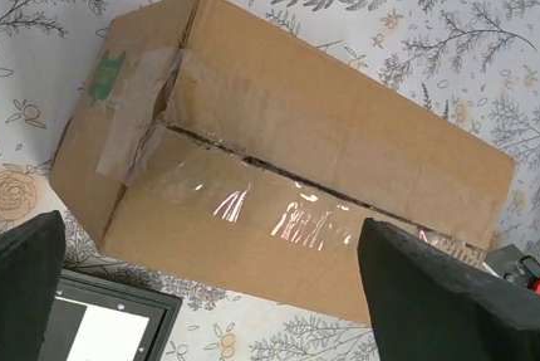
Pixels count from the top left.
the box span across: 94 millimeters
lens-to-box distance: 185 millimeters
